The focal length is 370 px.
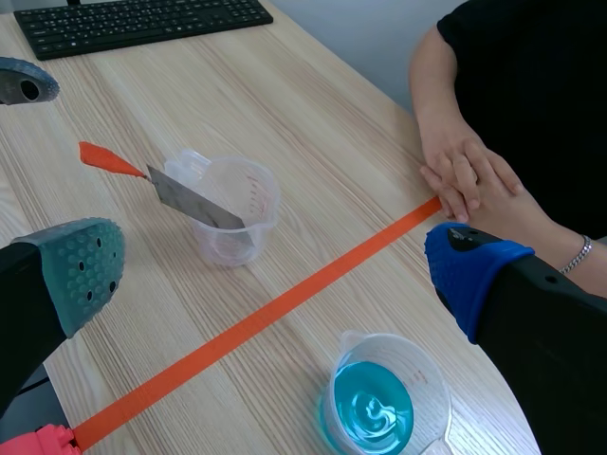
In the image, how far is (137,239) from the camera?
403mm

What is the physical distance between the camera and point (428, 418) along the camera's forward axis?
0.984ft

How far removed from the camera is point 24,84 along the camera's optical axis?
194mm

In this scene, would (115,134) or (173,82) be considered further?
(173,82)

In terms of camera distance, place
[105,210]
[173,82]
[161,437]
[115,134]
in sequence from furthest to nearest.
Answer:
[173,82] → [115,134] → [105,210] → [161,437]

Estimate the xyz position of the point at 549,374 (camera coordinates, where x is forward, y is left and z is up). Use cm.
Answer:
(7.1, -4.6, -2.9)

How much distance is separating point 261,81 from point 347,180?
0.788ft

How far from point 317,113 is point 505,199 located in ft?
0.998

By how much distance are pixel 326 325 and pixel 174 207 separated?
0.627 ft

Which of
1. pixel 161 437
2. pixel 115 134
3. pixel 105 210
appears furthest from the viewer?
pixel 115 134

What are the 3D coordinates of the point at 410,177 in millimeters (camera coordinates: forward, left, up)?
(538, -146, 69)

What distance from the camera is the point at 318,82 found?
24.93 inches

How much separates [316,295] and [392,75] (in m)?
0.699

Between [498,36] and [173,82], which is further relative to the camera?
[173,82]

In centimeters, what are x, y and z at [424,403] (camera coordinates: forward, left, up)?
(30.6, -9.6, -14.8)

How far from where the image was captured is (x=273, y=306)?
38.6cm

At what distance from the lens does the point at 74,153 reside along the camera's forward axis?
0.455 m

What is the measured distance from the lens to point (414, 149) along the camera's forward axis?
573 mm

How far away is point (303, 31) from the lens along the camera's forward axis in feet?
2.383

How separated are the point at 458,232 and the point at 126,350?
33.4 centimetres

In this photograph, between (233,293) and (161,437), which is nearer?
(161,437)

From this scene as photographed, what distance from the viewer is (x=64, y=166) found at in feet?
1.447
